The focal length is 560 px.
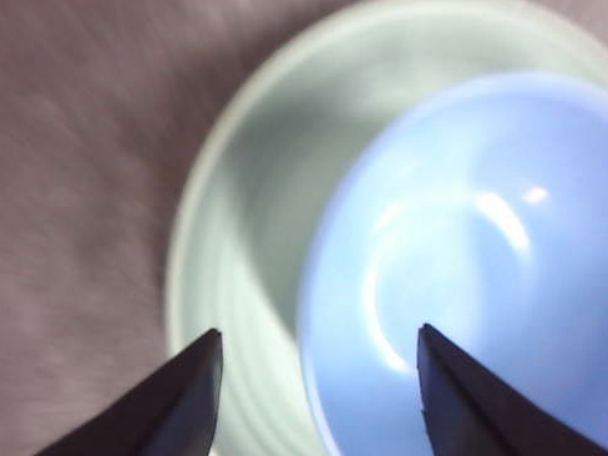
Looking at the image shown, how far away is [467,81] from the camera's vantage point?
197 millimetres

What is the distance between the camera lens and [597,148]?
7.52 inches

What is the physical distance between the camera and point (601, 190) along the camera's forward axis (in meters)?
0.198

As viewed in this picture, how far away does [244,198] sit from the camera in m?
0.187

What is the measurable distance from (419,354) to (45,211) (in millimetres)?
129

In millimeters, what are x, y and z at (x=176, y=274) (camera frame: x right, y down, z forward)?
(-38, 14, 171)

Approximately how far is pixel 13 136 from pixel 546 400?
0.667ft

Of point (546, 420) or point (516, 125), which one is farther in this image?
point (516, 125)

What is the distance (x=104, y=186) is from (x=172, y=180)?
22 millimetres

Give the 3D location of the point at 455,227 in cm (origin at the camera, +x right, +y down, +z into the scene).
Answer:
(5.9, 0.0, 21.7)

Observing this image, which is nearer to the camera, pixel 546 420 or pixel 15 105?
pixel 546 420

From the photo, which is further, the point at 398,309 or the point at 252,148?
the point at 398,309

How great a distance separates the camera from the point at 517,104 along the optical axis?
18.9 centimetres

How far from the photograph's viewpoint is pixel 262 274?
0.196 metres

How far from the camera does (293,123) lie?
0.191m

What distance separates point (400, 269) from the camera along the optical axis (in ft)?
0.694

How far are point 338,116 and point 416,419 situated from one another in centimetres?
11.1

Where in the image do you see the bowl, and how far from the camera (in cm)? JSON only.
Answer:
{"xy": [513, 282], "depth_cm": 22.6}
